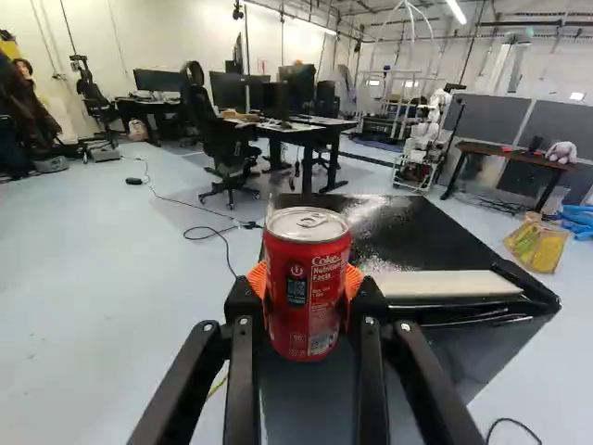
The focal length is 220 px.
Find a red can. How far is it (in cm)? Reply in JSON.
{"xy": [310, 325], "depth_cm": 15.9}
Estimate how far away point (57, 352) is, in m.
0.949
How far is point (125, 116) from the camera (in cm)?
469.0
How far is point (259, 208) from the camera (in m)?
2.281
